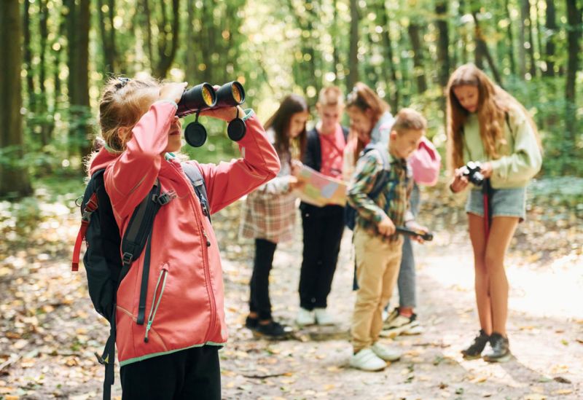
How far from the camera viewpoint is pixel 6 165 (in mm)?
9383

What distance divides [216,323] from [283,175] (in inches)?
121

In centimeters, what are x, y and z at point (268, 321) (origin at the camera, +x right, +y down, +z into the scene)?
(-21, 111, 532)

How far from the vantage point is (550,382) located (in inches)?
148

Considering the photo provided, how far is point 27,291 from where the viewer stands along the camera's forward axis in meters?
6.02

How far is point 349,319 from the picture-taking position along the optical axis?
19.1ft

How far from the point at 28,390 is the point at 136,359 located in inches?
89.9

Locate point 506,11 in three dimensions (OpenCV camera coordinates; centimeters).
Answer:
(543, -477, 1471)

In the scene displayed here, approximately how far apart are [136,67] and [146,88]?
22776 mm

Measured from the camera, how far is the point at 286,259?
875cm

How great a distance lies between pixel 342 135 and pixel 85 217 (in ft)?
12.3

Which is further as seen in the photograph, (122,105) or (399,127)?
(399,127)

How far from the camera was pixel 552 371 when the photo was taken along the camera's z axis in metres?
3.92

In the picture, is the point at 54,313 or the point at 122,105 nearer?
the point at 122,105

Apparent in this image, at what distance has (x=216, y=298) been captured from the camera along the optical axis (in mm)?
2242

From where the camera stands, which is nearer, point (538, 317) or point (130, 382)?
point (130, 382)

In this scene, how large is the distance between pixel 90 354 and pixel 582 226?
6661mm

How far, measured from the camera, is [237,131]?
2375 millimetres

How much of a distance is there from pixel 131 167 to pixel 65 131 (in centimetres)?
1017

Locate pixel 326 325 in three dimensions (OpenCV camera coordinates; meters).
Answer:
(0.33, 1.21, 5.60)

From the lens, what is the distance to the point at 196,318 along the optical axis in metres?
2.16

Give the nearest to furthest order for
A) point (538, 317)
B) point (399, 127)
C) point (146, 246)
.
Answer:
point (146, 246) → point (399, 127) → point (538, 317)

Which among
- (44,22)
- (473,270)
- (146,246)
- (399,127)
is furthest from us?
(44,22)
